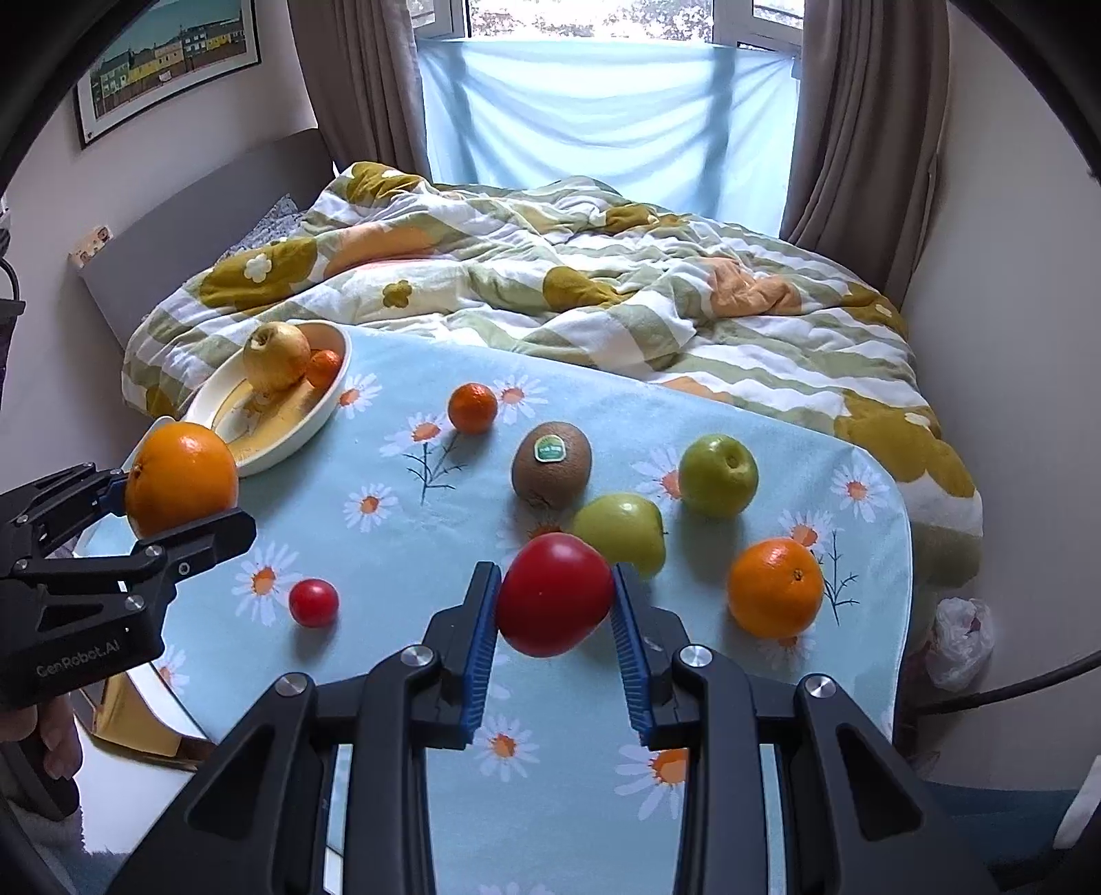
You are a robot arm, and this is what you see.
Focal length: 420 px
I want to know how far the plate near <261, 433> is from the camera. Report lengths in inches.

It's 12.7 in away.

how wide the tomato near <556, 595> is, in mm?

Maybe 28 mm.

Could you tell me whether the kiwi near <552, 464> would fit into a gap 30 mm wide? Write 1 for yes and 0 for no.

0

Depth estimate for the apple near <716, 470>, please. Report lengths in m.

0.235 m from the camera.

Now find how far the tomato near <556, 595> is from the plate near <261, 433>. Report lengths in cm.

It comes to 35.3 cm.

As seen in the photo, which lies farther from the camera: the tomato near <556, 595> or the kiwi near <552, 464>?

That's the kiwi.

